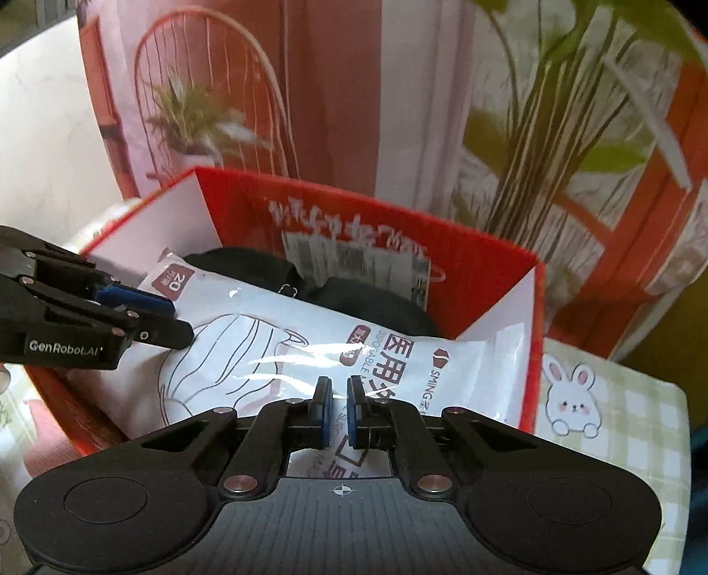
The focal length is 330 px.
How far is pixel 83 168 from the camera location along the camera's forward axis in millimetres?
786

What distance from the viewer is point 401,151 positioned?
33.9cm

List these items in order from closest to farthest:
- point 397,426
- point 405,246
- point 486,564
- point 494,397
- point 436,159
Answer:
point 486,564 → point 397,426 → point 494,397 → point 405,246 → point 436,159

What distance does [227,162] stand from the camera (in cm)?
44.9

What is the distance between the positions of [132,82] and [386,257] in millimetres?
637

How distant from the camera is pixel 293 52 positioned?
0.286 metres

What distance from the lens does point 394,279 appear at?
0.256 m

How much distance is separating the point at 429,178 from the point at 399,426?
334 mm

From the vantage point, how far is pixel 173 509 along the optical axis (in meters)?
0.045

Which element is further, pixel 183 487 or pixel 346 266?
pixel 346 266

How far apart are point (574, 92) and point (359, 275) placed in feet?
0.881

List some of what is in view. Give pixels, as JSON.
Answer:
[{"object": "desk", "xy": [620, 398]}]

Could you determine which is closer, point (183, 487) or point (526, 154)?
point (183, 487)

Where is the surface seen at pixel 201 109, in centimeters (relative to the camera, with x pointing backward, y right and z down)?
(-39.9, -20.4, -29.8)

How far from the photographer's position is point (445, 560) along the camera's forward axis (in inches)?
1.46

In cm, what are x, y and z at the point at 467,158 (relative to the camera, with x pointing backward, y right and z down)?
(-30.9, 13.9, -16.2)

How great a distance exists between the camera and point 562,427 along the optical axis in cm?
23.6

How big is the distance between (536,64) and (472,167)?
0.141m
